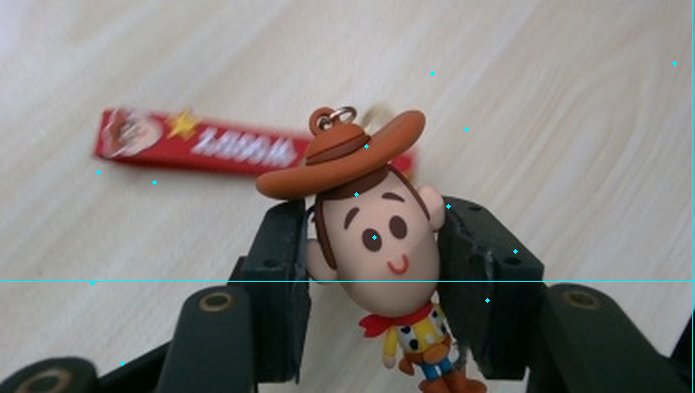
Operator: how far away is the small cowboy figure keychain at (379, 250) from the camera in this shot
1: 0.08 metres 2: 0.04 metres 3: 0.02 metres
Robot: 1
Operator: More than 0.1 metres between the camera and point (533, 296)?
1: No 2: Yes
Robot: 1
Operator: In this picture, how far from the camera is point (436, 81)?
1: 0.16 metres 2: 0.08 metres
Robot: 1
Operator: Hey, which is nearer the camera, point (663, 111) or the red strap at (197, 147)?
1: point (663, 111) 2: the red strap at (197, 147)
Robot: 2
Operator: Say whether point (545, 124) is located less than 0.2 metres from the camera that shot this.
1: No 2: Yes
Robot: 2
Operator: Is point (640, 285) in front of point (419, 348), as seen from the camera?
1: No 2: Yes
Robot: 1
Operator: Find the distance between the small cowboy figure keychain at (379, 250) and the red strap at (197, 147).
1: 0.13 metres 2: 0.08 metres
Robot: 2
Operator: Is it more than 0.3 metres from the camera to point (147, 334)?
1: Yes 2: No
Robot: 2
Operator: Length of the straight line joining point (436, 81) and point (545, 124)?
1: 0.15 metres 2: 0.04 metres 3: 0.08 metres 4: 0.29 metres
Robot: 2
